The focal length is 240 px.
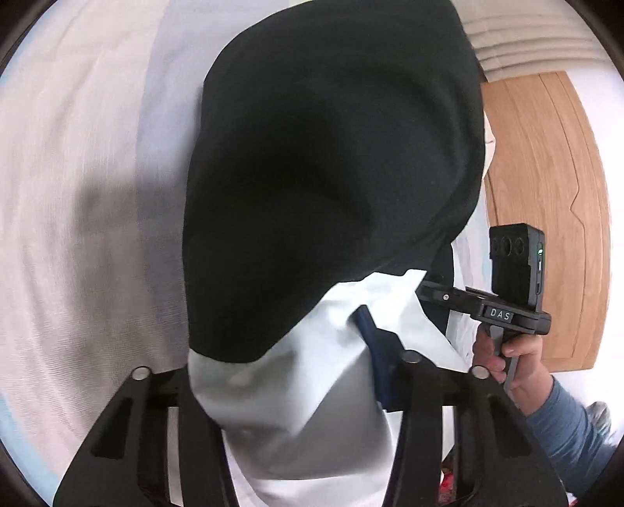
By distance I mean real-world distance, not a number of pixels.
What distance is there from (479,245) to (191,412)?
692mm

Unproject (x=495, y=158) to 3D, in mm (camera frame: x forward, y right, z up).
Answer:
(622, 685, 360)

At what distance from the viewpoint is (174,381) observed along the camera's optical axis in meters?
0.068

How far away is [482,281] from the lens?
529mm

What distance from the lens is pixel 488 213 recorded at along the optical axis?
2.286 ft

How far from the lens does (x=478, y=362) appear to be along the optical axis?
7.68 inches

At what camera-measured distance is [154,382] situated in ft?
0.213

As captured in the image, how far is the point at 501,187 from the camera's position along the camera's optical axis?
2.089 feet

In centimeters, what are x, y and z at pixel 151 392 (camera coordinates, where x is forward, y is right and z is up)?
(6.0, -5.3, -4.6)

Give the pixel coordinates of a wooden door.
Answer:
(546, 203)

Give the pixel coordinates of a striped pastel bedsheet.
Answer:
[78,195]

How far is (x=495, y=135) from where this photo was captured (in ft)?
1.951

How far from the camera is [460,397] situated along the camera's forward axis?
0.201ft
